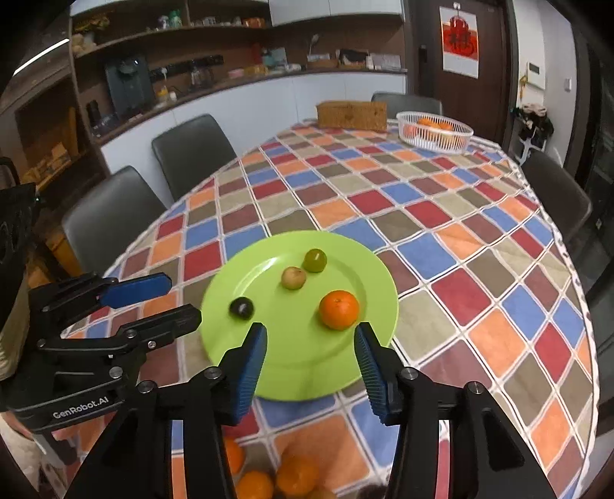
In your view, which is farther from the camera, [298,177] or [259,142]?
[259,142]

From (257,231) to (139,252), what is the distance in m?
0.265

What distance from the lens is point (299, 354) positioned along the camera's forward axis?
22.4 cm

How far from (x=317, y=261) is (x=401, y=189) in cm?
26.7

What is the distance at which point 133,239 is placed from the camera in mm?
664

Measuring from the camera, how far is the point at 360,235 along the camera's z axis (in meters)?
0.341

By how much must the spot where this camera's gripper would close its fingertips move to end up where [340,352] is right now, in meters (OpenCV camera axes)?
(0.028, 0.048, 0.085)

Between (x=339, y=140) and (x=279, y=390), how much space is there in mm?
700

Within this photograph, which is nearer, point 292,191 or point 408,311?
point 408,311

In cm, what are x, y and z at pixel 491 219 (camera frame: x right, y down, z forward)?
(33.8, -8.4, 34.3)

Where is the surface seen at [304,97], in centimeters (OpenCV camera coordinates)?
(-5.3, -135.5, 158.1)

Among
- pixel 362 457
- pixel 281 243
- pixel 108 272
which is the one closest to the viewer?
pixel 362 457

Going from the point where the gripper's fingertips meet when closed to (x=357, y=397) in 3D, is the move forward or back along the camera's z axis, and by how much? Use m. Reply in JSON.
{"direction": "forward", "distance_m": 0.062}

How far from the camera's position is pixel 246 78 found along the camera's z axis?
1.170 meters

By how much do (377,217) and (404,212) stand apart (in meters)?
0.050

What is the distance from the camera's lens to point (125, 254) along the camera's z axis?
0.389 m

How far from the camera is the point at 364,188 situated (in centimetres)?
43.8

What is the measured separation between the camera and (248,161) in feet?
2.029

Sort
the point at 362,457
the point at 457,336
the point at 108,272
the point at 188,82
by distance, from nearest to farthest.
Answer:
the point at 362,457 → the point at 457,336 → the point at 108,272 → the point at 188,82

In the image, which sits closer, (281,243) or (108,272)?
(281,243)

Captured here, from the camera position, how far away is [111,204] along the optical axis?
1.942ft

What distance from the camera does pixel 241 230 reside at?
1.262 feet

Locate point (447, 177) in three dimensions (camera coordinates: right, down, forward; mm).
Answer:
(317, -200, 456)

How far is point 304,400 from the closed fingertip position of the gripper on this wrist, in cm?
9.3

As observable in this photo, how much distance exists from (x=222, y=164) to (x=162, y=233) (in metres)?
0.737

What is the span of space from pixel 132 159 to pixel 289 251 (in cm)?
90.5

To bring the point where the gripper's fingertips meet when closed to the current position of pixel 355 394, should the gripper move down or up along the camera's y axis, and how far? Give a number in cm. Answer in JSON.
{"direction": "down", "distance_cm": 8.4}
